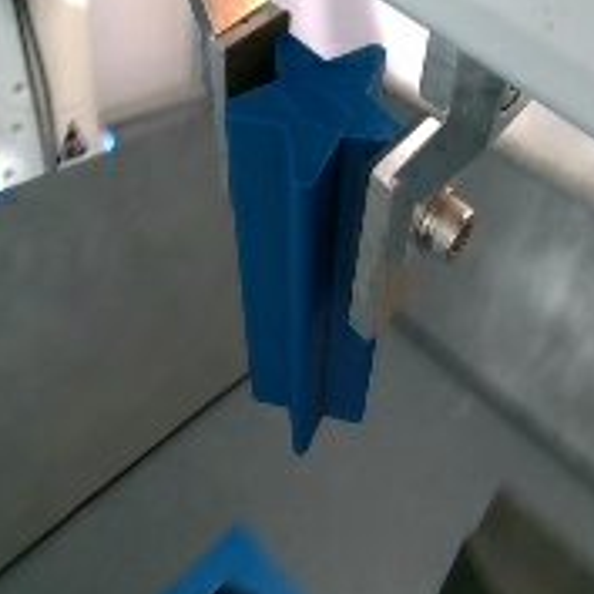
* **straight-line distance the point at (x=481, y=229) to the point at (x=125, y=156) (cm):** 41.6
* **straight-line distance the point at (x=253, y=317) to the point at (x=481, y=333) (cm):** 52.4
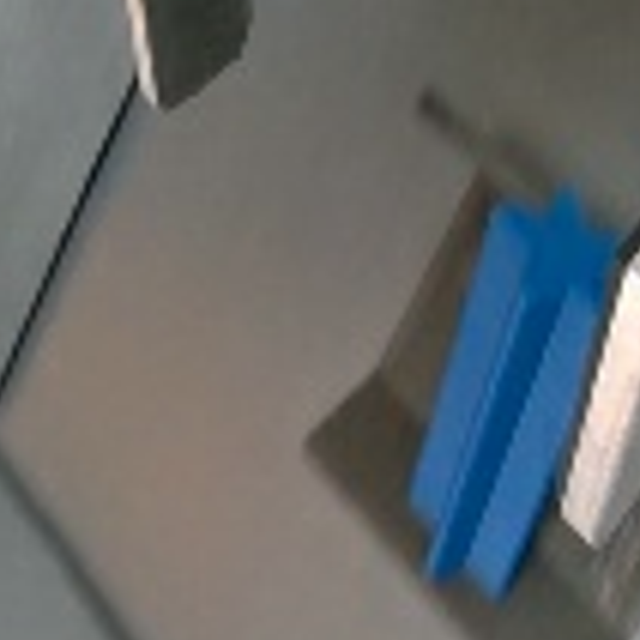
* **straight-line distance the point at (x=636, y=93) to the point at (x=528, y=383) (cm):** 10.9
* **straight-line distance the point at (x=576, y=99) to the point at (x=196, y=178) (cm):** 16.4
